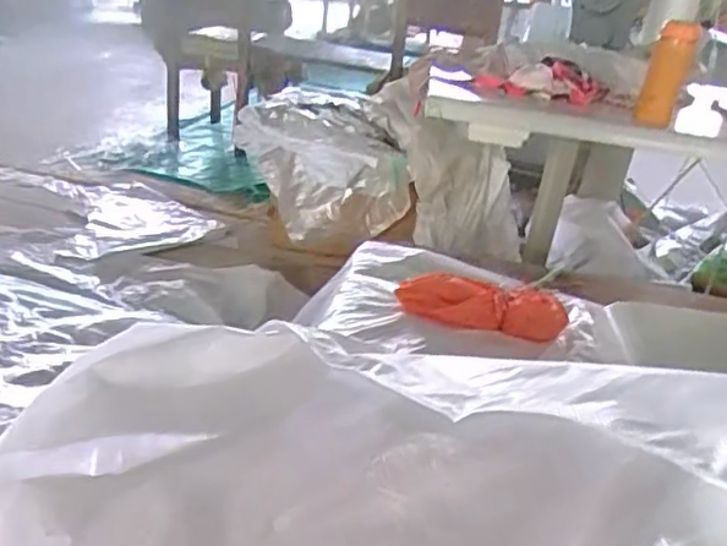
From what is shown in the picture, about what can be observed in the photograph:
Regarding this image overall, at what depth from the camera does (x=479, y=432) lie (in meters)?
0.52

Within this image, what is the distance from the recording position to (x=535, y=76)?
1314 mm

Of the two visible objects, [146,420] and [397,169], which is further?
[397,169]

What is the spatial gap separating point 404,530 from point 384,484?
0.04 meters

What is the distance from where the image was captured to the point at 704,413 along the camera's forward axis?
439 mm

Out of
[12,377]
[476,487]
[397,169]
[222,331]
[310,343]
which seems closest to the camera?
[476,487]

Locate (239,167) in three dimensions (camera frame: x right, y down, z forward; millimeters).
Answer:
(-469, -400, 2613)

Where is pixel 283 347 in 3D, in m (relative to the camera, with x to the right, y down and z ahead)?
(-0.083, 0.076, 0.719)

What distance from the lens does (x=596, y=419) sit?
1.537ft

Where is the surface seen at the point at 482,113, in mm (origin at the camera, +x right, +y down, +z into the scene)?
(220, -296, 1295)

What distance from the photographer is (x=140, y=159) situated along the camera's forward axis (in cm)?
258.5

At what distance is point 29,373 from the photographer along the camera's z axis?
1.49 meters

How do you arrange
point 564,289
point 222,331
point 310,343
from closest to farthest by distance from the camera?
point 310,343, point 222,331, point 564,289

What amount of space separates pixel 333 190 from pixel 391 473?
137.5cm

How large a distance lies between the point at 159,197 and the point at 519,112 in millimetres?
1411

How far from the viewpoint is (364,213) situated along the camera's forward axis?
6.233 ft

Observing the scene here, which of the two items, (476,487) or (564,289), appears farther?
(564,289)

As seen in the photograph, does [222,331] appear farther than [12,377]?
No

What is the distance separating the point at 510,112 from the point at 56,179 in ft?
5.62

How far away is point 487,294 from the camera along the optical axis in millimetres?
1086

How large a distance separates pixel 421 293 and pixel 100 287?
1061 mm

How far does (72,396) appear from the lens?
79.7 cm

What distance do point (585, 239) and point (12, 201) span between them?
5.893ft
